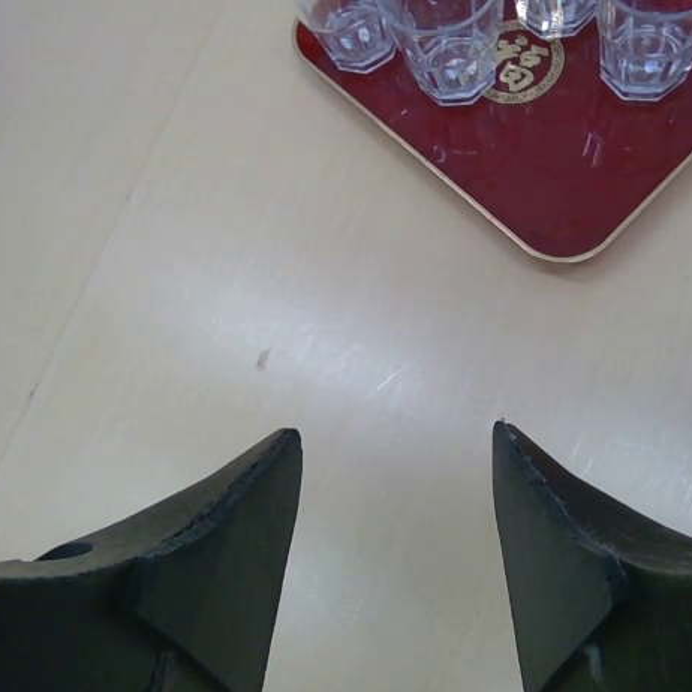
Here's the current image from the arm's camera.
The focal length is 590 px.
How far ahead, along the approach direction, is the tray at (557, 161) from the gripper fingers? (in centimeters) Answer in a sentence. Looking down the gripper's axis, the fingertips are behind the tray at (557, 161) by 21.1 centimeters.
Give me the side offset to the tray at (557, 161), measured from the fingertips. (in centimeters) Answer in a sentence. The lateral move that lines the hand up with the tray at (557, 161) is 8.4 centimeters to the right.
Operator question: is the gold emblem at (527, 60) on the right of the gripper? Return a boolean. True
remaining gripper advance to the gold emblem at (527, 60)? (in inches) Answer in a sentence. Counting only the direction the gripper points, the gold emblem at (527, 60) is ahead of the jaw tips by 10.6 inches.
